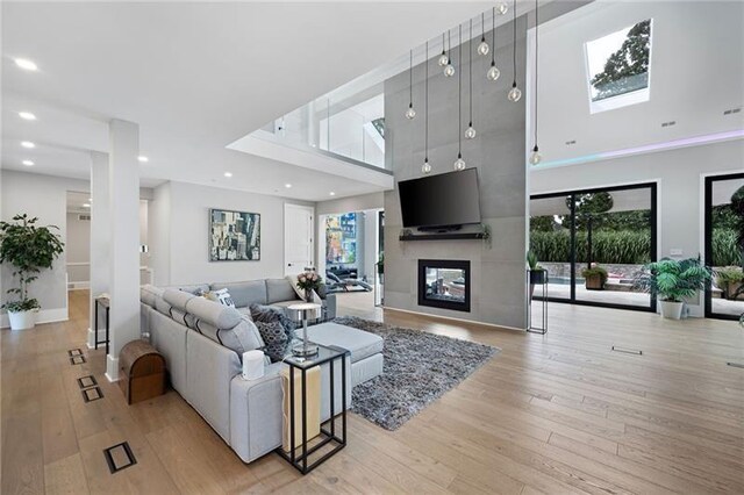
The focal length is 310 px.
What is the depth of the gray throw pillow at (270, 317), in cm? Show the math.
Endpoints: (249, 306), (294, 330)
Physical size ≈ 42.1 cm
Size in the image = √((294 - 249)² + (330 - 306)²) = 51 px
Distance = focal length · physical size / size in the image = 310 · 42.1 / 51 = 255.9 cm
